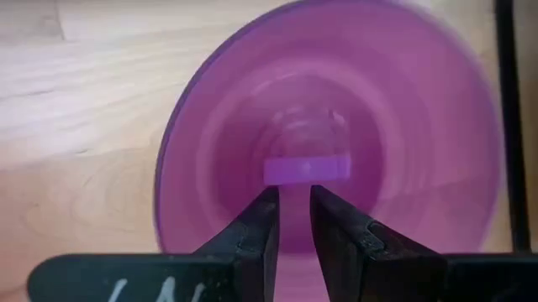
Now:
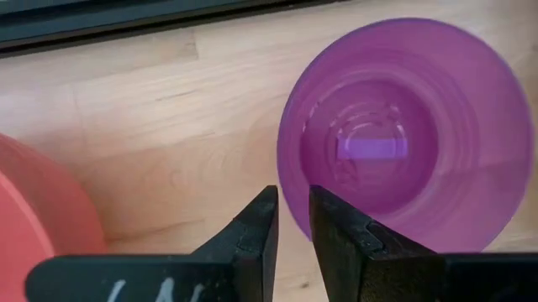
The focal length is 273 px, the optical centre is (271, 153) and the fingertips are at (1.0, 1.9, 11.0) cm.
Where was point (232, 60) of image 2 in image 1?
[117, 47]
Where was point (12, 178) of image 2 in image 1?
out of view
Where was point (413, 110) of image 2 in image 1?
[356, 118]
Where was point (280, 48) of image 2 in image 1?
[179, 34]
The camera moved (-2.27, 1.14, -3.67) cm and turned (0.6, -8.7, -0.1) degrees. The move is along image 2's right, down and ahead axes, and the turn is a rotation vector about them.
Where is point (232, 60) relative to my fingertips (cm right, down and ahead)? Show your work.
Same point in image 1: (117, 47)
Lens distortion: small
Corrected for the turn = (117, 47) rotated by (-0.6, 8.7, 0.1) degrees = (168, 57)
Disparity in x = 168 - 232 = -64 px
Pixels from centre = 168 - 271 = -103 px
Depth = (focal length · move right - pixels from centre · move ahead) / disparity = (273 · (-2.27) - (-103) · (-3.67)) / (-64) = (-619.71 - 378.01) / (-64) = -997.72 / (-64) = 15.6 cm
Right of the camera = (x - centre x) · depth / focal length = (232 - 271) · 15.6 / 273 = -2.2 cm
Down from the camera = (y - centre y) · depth / focal length = (60 - 153) · 15.6 / 273 = -5.3 cm
Offset = (right, down, depth) - fingertips = (-2.2, -5.3, 15.6) - (1.0, 1.9, 11.0) = (-3.2, -7.2, 4.6) cm
Between the fingers? no
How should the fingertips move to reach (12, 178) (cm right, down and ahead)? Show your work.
Same point in image 1: out of view, so can't triangulate
Depth ≈ 9.0 cm
Right of the camera = (x - centre x) · depth / focal length = (12 - 271) · 9.0 / 273 = -8.5 cm
Down from the camera = (y - centre y) · depth / focal length = (178 - 153) · 9.0 / 273 = 0.8 cm
Offset = (right, down, depth) - fingertips = (-8.5, 0.8, 9.0) - (1.0, 1.9, 11.0) = (-9.5, -1.1, -2.0) cm
Between the fingers? no
